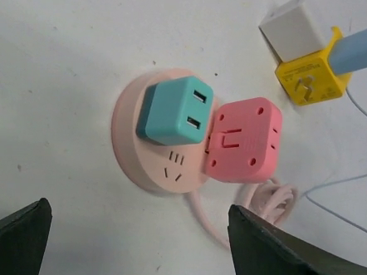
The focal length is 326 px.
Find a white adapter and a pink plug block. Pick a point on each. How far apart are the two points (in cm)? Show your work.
White adapter: pixel (291, 28), depth ~ 34.8 cm
Pink plug block: pixel (243, 138), depth ~ 24.9 cm
Gap across the image ~ 15.2 cm
Depth gap = 34.8 - 24.9 = 9.9 cm
Distance = sqrt(gap across the image**2 + depth gap**2) = sqrt(15.2**2 + 9.9**2) = 18.1 cm
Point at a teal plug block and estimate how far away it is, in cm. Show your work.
Position in the image: (175, 114)
Edges: (168, 145), (182, 77)
Size in the image = sqrt((182 - 168)**2 + (145 - 77)**2) = 69 px
Real size ~ 4.7 cm
Distance = focal length * real size / size in the image = 326 * 4.7 / 69 = 22.2 cm
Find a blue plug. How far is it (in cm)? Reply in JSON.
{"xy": [356, 51], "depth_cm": 32.8}
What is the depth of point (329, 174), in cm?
49.6
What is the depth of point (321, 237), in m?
0.486
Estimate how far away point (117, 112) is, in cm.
25.1
